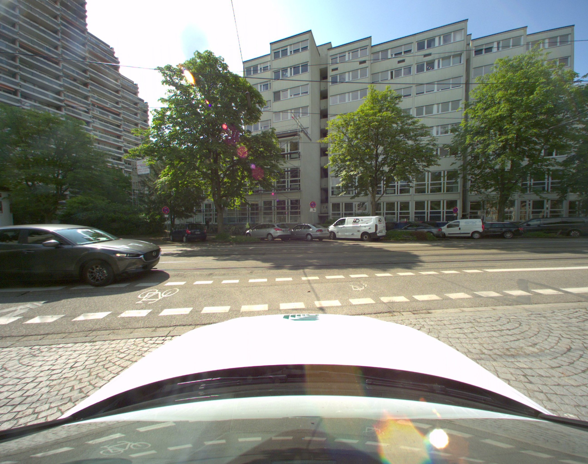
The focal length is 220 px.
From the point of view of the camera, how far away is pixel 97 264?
551 centimetres

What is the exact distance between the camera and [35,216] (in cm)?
2141

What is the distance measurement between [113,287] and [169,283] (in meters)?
1.23

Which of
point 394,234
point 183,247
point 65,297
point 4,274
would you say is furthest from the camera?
point 394,234

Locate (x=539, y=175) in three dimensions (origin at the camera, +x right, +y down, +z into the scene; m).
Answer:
(21.95, -4.94, 20.02)

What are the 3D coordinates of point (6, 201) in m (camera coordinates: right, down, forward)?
(-21.83, -2.12, 16.48)

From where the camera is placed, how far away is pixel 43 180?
16264 millimetres

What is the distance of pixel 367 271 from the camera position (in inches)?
267

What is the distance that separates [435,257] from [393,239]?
9027mm

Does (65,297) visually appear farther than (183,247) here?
No

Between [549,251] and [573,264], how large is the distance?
4.06 m

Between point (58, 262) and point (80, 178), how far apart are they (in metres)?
15.7

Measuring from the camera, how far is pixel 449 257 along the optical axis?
9.10 meters

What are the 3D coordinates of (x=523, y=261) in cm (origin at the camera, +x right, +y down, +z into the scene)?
(824, 110, 803)

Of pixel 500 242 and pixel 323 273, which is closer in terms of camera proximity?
pixel 323 273

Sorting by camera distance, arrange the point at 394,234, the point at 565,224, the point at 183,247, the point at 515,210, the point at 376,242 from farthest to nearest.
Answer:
the point at 515,210 → the point at 565,224 → the point at 394,234 → the point at 376,242 → the point at 183,247

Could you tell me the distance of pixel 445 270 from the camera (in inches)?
262

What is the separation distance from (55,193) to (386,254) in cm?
2411

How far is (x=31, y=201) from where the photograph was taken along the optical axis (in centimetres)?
1991

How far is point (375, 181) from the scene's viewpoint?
19392 mm

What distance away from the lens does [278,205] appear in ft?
105

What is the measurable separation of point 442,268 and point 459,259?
2282 mm
